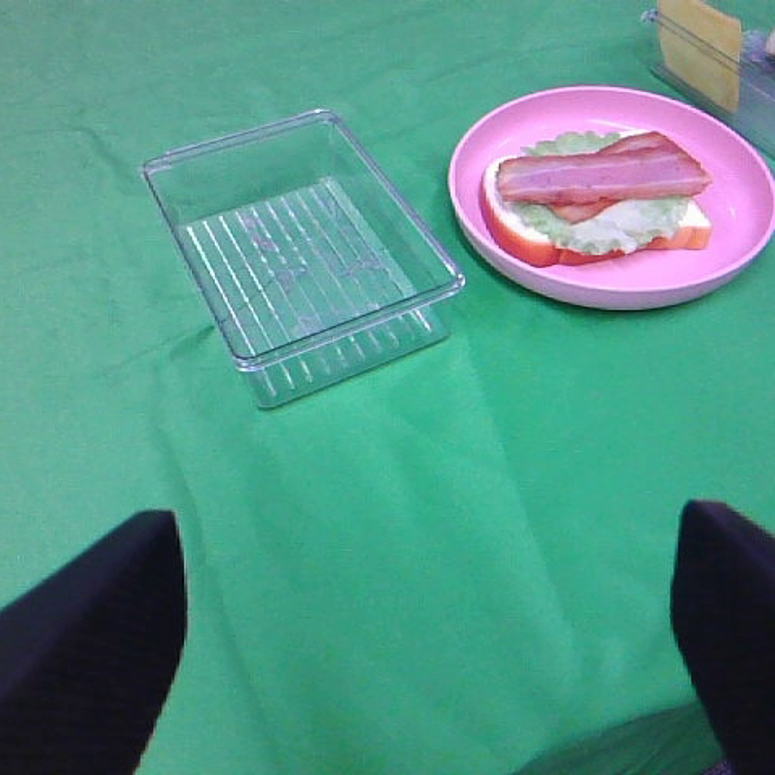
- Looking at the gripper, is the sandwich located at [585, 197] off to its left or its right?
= right
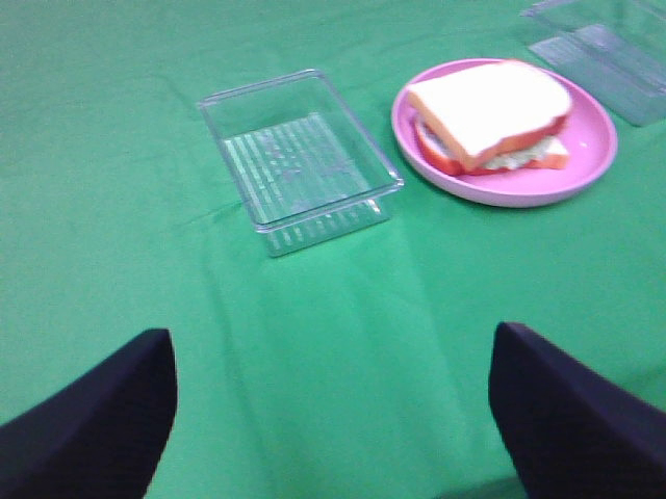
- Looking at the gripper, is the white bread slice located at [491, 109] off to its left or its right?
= right
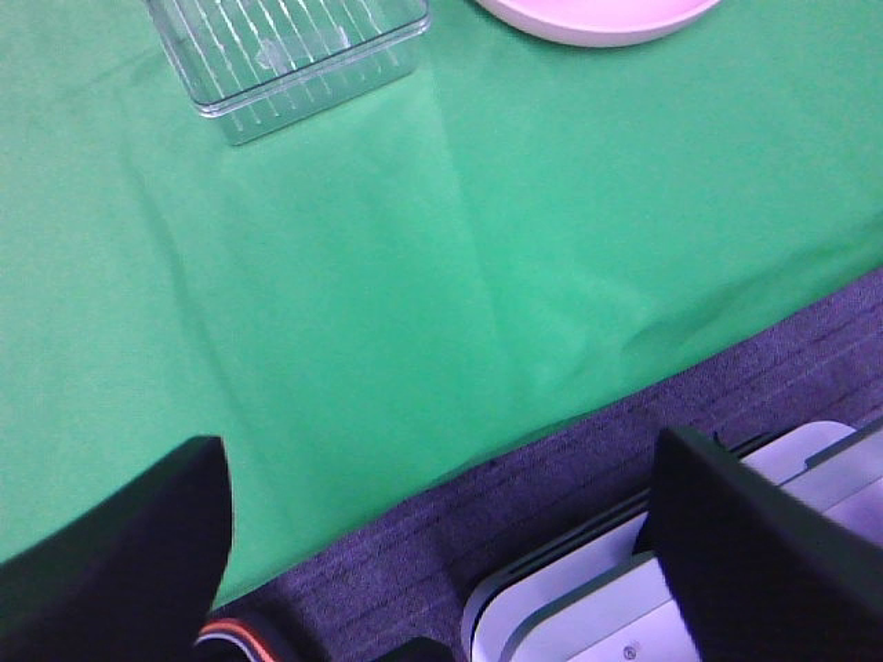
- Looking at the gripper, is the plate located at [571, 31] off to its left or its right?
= right
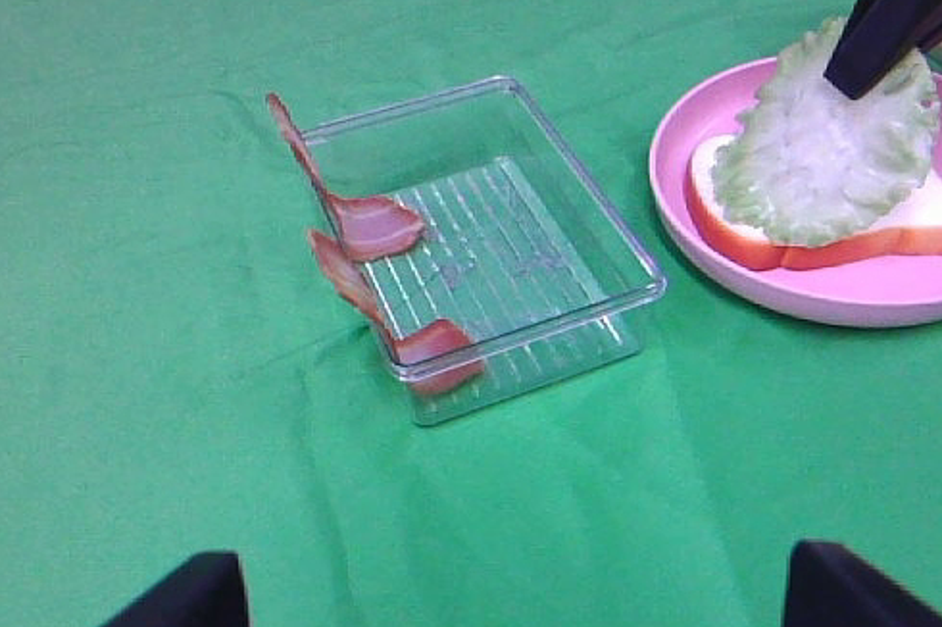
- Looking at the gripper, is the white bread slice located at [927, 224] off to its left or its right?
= right
